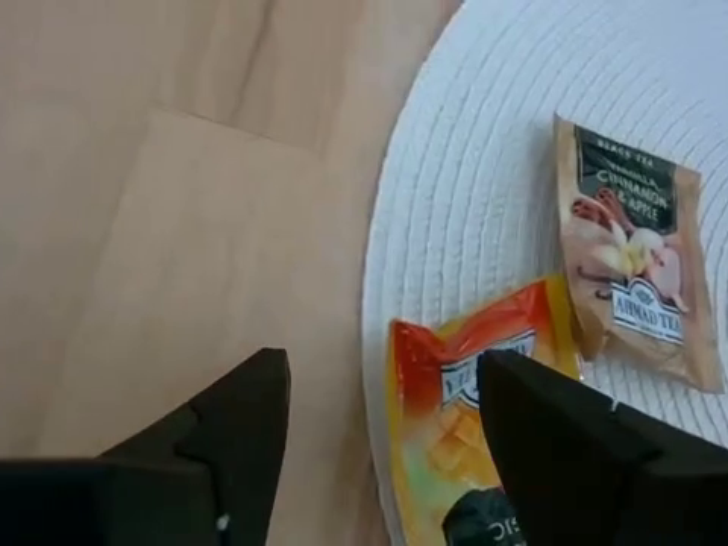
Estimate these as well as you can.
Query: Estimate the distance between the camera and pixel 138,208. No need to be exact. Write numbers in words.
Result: One hundred fourteen millimetres
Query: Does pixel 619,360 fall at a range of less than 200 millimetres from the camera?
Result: Yes
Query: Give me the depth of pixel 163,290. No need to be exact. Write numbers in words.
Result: One hundred twelve millimetres
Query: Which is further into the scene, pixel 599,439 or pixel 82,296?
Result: Pixel 82,296
